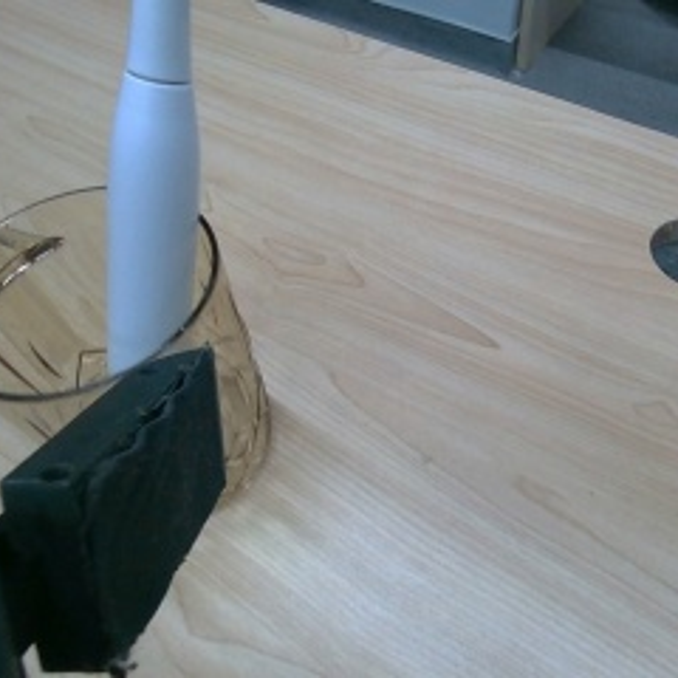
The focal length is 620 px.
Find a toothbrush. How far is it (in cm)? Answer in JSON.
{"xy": [153, 185], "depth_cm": 16.0}
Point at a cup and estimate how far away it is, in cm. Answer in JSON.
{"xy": [86, 331], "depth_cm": 22.6}
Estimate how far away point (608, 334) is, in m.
0.280
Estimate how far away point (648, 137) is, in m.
0.362
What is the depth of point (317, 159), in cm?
35.2
